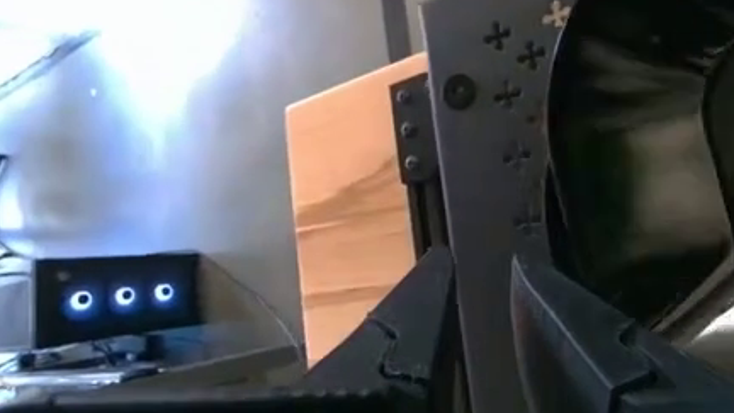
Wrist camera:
(1) Is the camera more than 0.9 meters away from the floor at (254, 133)? Return a boolean.
Solution: true
(2) distance pixel (26, 194) and the perforated stand at (473, 107)
Solution: 3.25 meters
(3) Which lies at the greater depth: the perforated stand at (473, 107) or pixel (94, 51)?
Solution: pixel (94, 51)
(4) How do pixel (670, 0) and pixel (26, 194) compare, which is closer to the camera?
Solution: pixel (670, 0)
(5) In terms of depth, which comes first from the camera: pixel (259, 97) or pixel (123, 17)?
Solution: pixel (259, 97)
